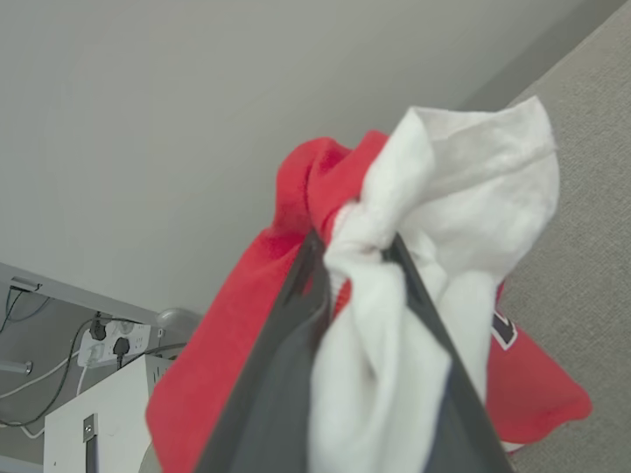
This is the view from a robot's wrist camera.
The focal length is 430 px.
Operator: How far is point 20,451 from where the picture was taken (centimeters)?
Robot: 109.0 centimeters.
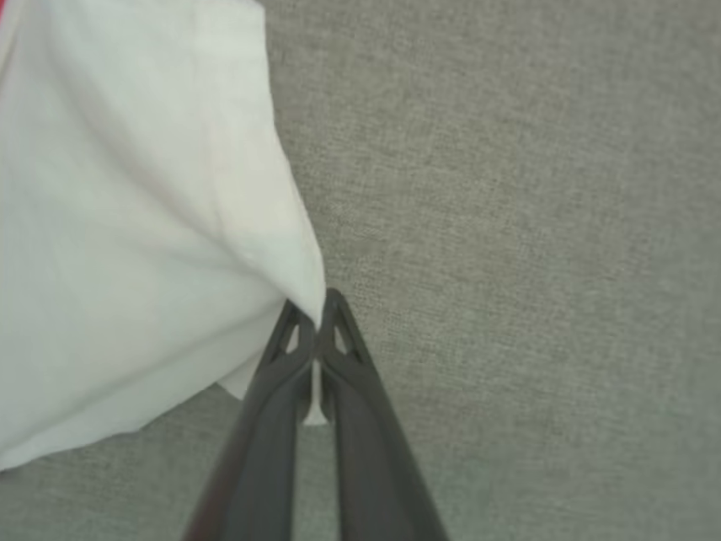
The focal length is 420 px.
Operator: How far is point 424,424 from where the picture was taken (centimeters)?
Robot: 13.6 centimeters.
